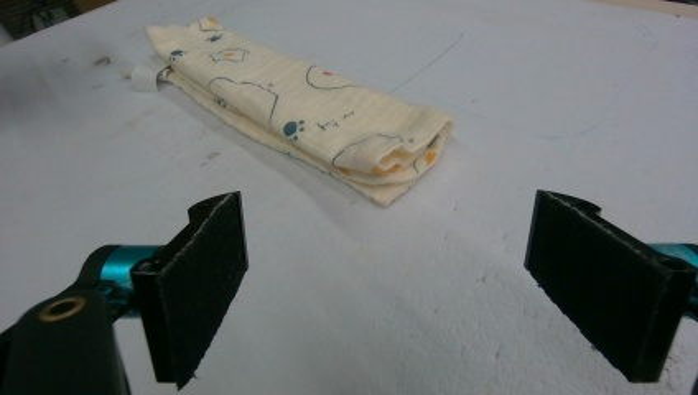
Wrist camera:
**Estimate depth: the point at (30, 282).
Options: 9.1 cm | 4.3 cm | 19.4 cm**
19.4 cm

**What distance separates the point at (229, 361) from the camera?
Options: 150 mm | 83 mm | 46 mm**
150 mm

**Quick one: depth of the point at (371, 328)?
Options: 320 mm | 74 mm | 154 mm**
154 mm

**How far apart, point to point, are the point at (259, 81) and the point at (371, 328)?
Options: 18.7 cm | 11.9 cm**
18.7 cm

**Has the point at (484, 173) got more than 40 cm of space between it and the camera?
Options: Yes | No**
No

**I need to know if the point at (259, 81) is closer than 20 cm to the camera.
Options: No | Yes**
No

